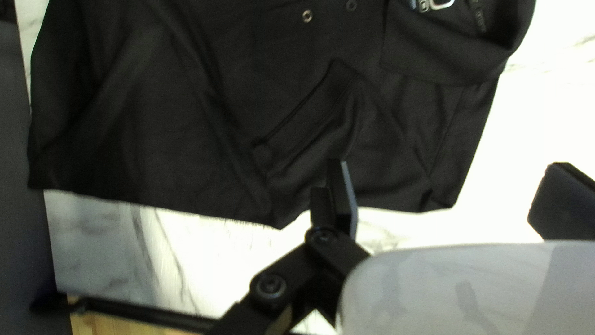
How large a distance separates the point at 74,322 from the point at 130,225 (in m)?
0.251

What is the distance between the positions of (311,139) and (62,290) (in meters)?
0.524

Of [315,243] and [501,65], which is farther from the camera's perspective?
[501,65]

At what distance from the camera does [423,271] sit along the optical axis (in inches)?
2.84

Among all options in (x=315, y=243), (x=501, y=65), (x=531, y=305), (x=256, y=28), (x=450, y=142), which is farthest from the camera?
(x=256, y=28)

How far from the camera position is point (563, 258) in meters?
0.075

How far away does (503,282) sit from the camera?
6.9 centimetres

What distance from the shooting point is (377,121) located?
0.365 meters

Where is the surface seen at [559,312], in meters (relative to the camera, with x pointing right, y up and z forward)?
(0.049, -0.026, 0.063)

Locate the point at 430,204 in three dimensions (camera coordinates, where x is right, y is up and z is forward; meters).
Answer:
(0.145, -0.032, 0.368)

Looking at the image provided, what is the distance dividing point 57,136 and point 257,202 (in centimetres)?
34.4

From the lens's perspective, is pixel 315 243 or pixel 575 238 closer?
pixel 315 243

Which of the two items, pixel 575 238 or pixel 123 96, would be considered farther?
pixel 123 96

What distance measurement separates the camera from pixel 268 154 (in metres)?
0.414

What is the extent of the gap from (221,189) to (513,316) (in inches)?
16.31

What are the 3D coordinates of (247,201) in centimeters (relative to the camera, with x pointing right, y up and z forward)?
(-6.8, -3.3, 44.2)

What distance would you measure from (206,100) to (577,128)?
0.400 metres

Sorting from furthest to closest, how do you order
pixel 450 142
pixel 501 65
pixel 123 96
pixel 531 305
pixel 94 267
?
pixel 94 267
pixel 123 96
pixel 450 142
pixel 501 65
pixel 531 305

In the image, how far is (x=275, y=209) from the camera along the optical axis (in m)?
0.427

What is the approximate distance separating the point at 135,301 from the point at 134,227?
12.4 centimetres

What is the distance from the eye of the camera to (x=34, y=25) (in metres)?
0.501

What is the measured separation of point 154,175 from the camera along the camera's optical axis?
1.574 feet

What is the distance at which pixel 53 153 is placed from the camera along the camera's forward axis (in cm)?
52.4
